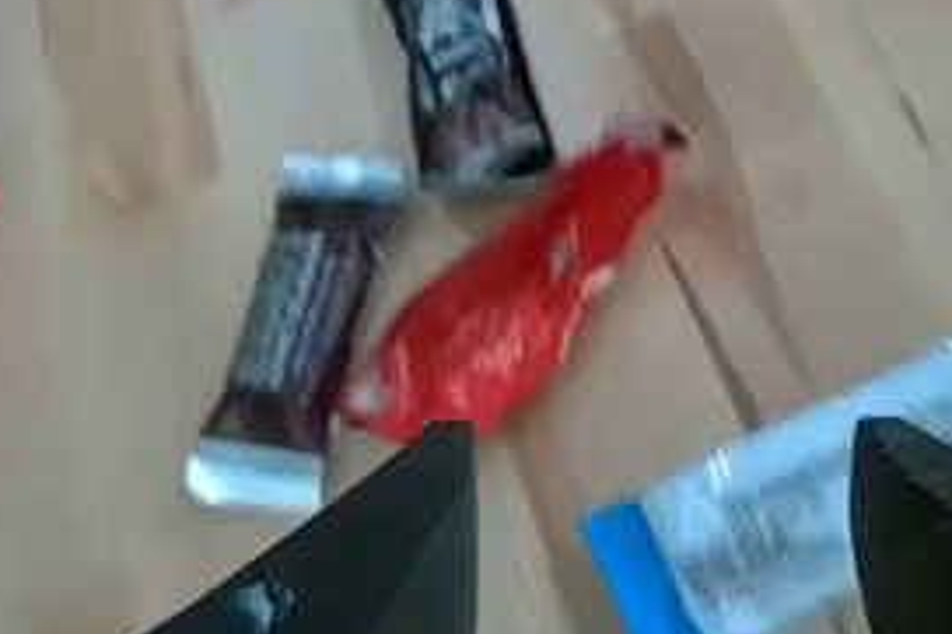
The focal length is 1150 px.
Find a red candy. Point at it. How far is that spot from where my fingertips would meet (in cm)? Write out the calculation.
Where the fingertips would meet: at (701, 484), depth ≈ 10.9 cm
Red candy: at (470, 352), depth ≈ 21.6 cm
Ahead = object depth − fingertip depth = 21.6 − 10.9 = 10.7 cm
Right of the fingertips ≈ -3.3 cm
Down from the fingertips ≈ -0.7 cm
Straight-line distance = √(ahead² + right² + down²) = √(10.7² + (-3.3)² + (-0.7)²) = 11.2 cm
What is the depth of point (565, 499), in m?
0.216
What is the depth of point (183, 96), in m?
0.285
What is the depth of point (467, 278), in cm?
22.0
